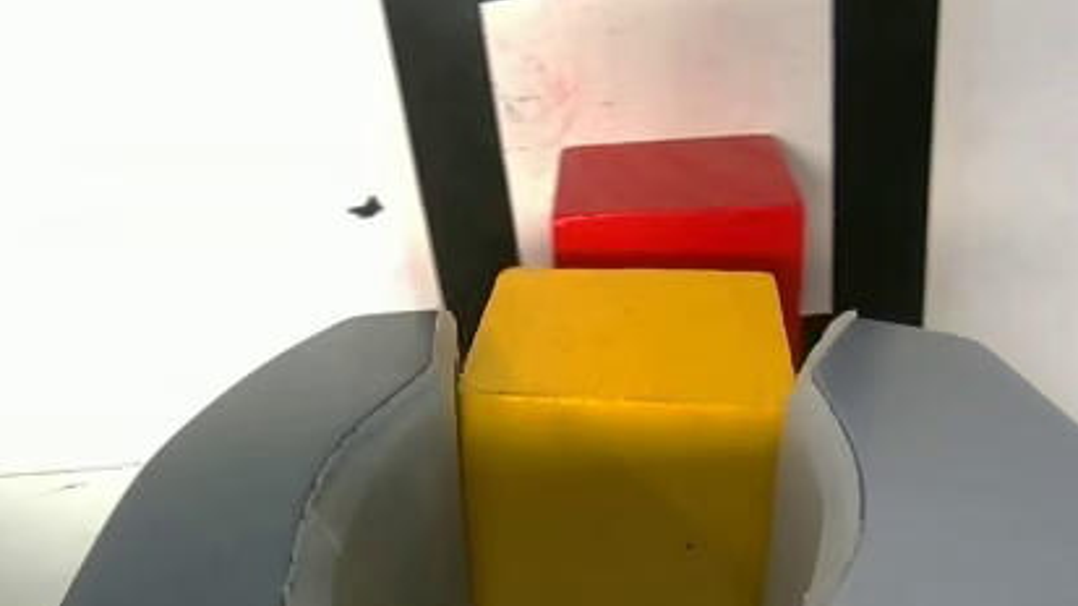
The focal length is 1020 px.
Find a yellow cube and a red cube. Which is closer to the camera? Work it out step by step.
Yellow cube: at (679, 414), depth ≈ 11.3 cm
Red cube: at (713, 205), depth ≈ 16.0 cm
Compare the depths: 11.3 < 16.0
Closer: yellow cube
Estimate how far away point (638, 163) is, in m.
0.18
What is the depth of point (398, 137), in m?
0.20
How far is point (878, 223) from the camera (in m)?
0.20
